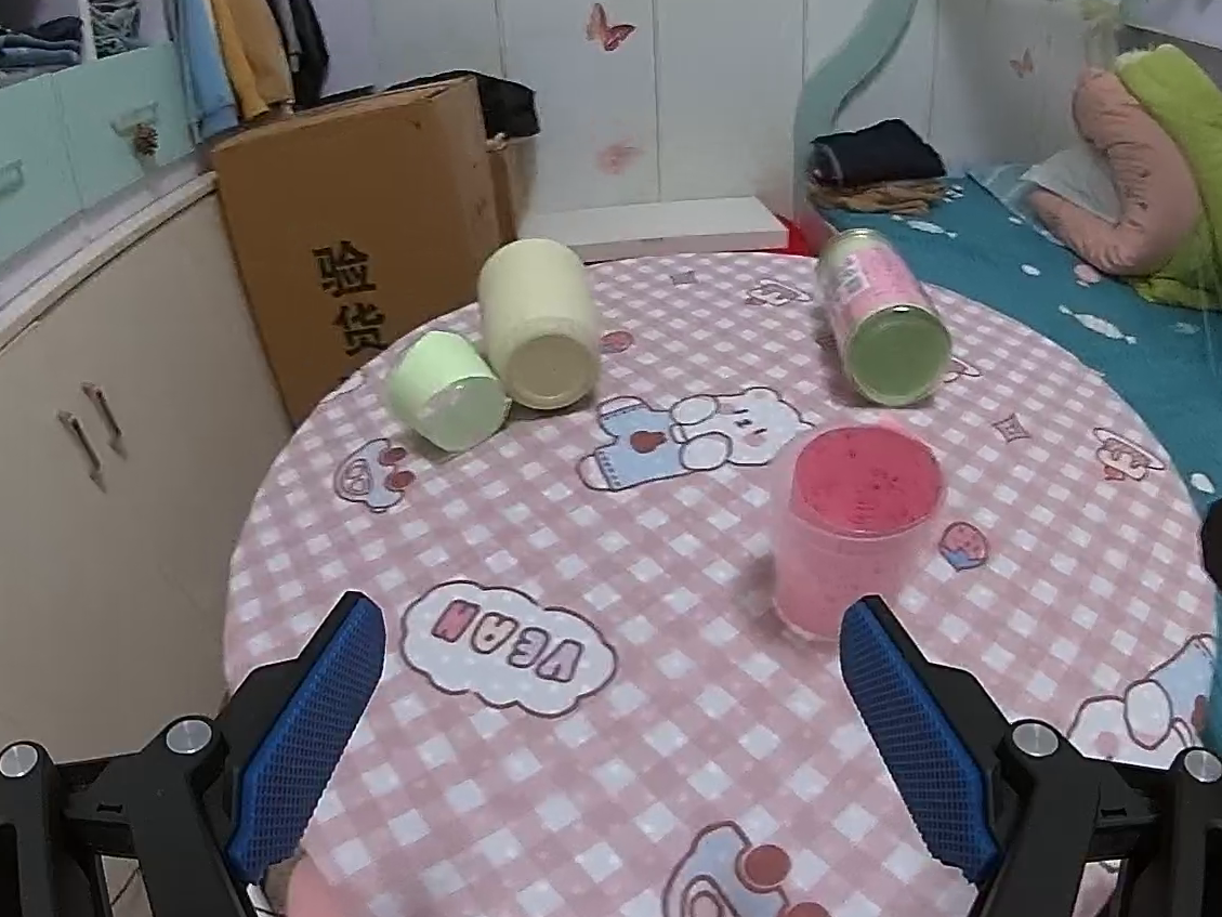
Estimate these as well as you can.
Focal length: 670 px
**If this photo is mirrored horizontally, which side of the pink cup at pixel column 855, row 528 will the small green cup at pixel column 443, row 403 be on, left or right? Format: JSON**
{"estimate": "right"}

**Someone faces the lens and wants the cream jar. Starting from the pink cup at pixel column 855, row 528, which way should they reach, their left or right? Format: JSON**
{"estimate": "right"}

**Suppose two grippers wait at opposite side edges of the image. Which one, left or right, has the shorter reach to the cardboard box at pixel column 364, row 245? Format: JSON**
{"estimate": "left"}

**Comparing closeness to the camera, which of these claims is accurate: the cream jar is nearer or the pink cup at pixel column 855, row 528 is nearer? Format: JSON**
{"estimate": "the pink cup is nearer"}

